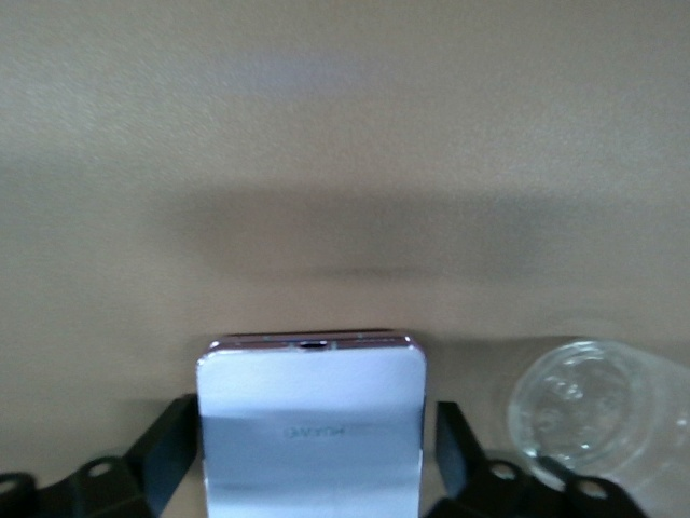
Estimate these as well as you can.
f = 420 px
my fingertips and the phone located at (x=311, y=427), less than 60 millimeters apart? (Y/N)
Y

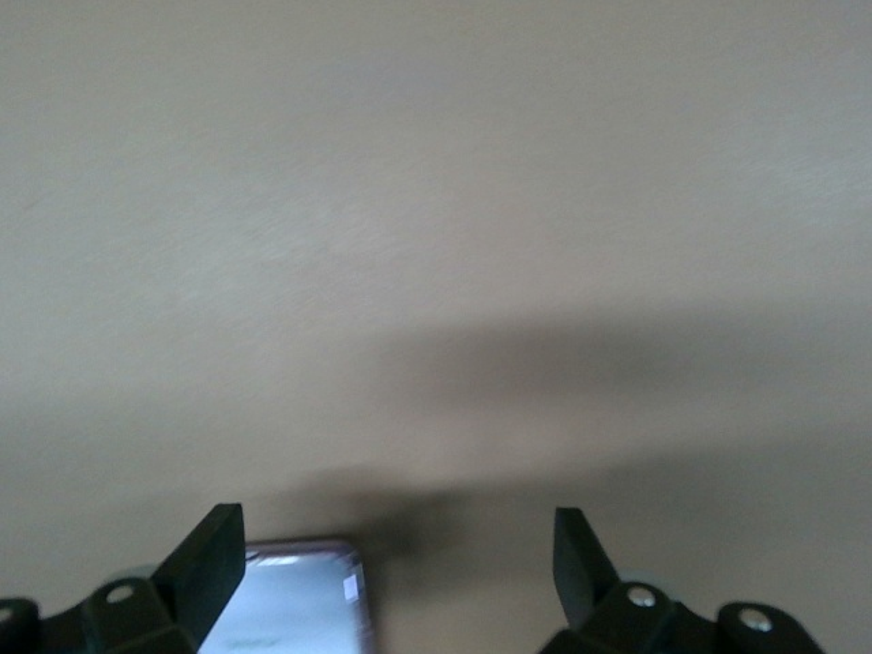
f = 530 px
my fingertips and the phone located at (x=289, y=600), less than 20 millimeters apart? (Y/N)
N

